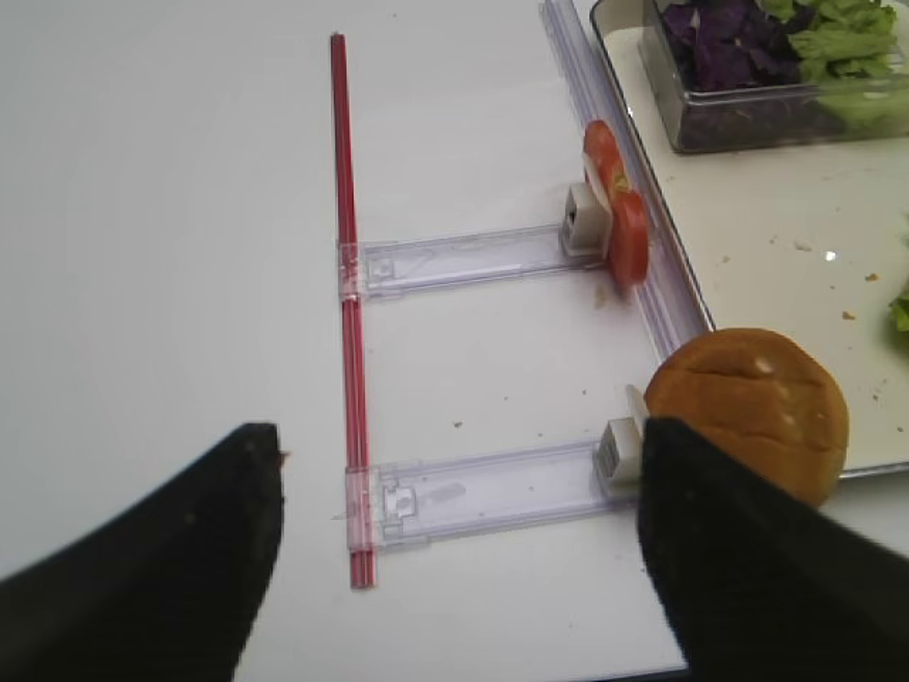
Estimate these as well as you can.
Let me know the length of the tomato slice at pixel <629, 249>. Measure in inches. Return JSON. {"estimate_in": 1.9}
